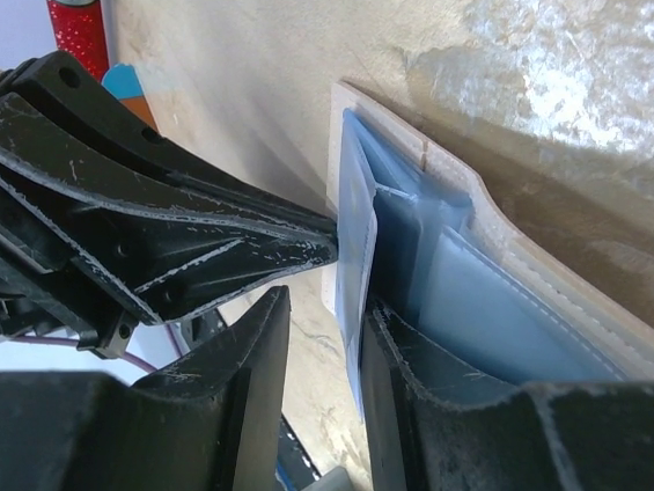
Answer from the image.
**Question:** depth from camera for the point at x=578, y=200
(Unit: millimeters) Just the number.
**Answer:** 103

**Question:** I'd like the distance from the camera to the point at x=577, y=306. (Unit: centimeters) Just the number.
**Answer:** 10.0

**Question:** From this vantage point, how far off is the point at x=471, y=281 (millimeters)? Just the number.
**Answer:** 116

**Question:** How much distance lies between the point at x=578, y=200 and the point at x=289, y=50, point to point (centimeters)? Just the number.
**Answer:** 12.2

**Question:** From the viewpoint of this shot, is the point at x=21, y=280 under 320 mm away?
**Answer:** Yes

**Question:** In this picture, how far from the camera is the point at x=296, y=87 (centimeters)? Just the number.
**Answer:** 18.1

